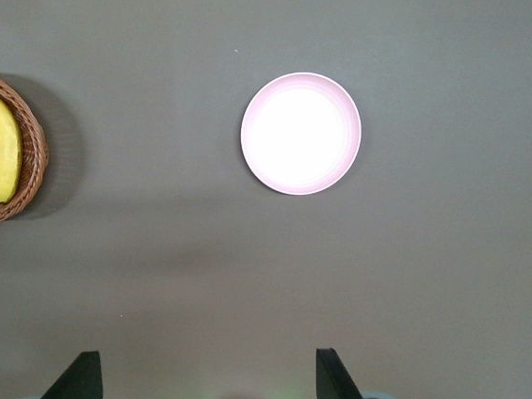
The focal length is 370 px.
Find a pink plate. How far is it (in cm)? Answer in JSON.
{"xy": [301, 134], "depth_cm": 61.1}
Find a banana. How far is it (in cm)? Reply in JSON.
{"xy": [0, 136], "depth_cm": 57.2}
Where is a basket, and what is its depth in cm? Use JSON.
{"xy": [39, 155], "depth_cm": 57.3}
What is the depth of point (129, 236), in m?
0.673
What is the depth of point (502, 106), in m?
0.595
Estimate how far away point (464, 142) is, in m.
0.610
